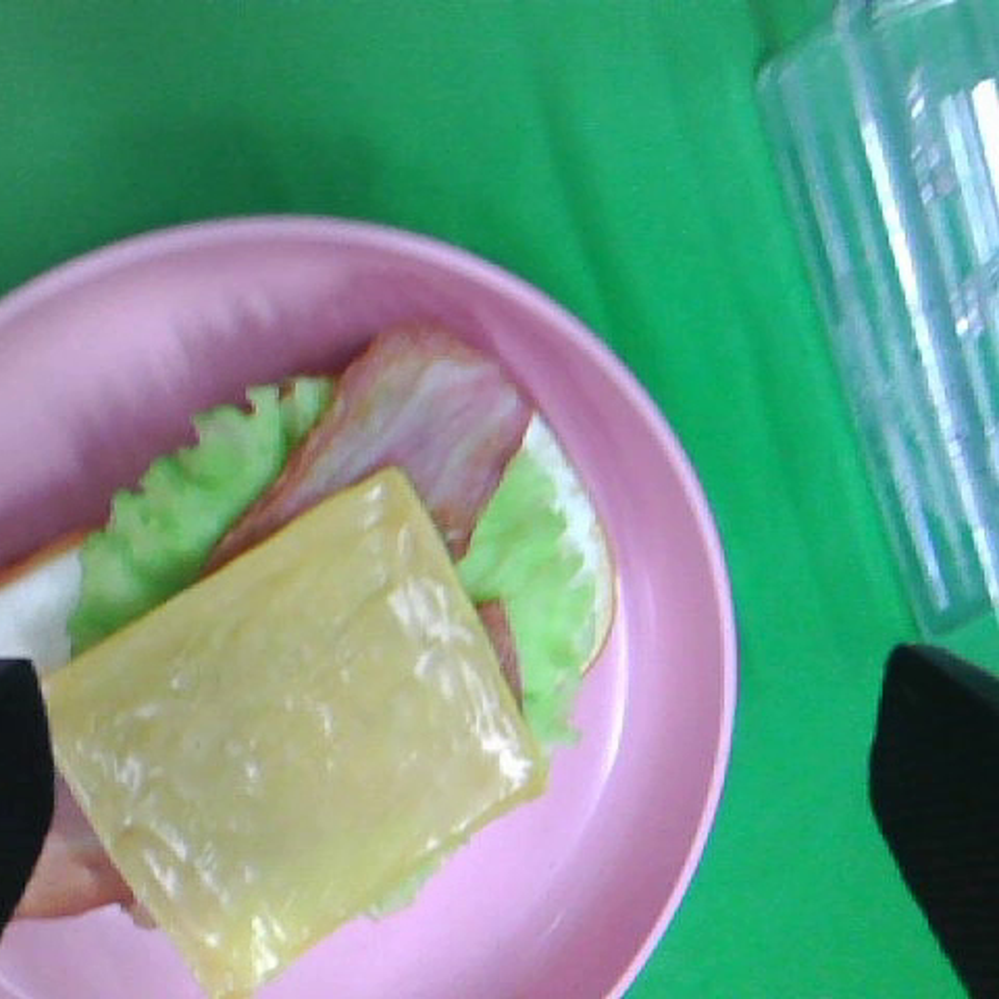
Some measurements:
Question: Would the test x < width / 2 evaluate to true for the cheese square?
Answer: yes

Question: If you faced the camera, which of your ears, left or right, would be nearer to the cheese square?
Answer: right

